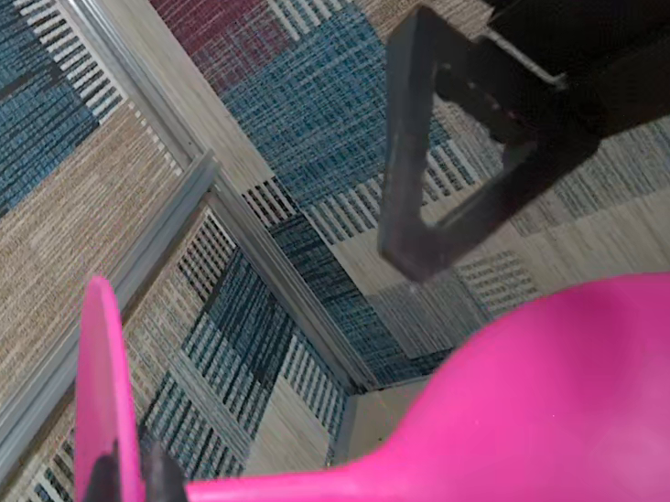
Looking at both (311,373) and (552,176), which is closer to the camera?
(552,176)

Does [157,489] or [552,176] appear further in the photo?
[552,176]

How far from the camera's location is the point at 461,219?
7.64 inches

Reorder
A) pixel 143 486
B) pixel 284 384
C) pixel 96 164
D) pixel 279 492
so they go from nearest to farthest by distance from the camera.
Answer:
pixel 143 486
pixel 279 492
pixel 96 164
pixel 284 384

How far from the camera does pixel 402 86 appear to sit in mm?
197

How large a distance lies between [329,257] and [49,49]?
468 mm

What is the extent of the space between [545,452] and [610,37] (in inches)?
4.64

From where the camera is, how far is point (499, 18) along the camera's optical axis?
20.7 cm

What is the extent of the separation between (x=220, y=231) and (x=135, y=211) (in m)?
0.16

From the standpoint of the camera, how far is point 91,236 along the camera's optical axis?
666mm

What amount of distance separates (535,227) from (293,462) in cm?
39.7

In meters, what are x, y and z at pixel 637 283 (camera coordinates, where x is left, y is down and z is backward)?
(-0.060, 0.004, -0.159)

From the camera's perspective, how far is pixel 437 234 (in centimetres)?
18.9

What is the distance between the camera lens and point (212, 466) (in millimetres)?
736

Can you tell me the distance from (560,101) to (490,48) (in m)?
0.03

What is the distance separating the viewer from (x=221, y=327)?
82.0 cm

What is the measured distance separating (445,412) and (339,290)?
0.81 m

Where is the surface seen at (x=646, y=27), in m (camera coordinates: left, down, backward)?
(-0.080, -0.058, -0.192)

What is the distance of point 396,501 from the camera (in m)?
0.14

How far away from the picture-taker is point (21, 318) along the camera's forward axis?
56.1 centimetres

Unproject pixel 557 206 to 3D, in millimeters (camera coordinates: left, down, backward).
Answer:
(-235, -56, -807)

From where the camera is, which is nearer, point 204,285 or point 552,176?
point 552,176

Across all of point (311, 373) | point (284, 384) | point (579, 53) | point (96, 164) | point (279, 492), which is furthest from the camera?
point (311, 373)
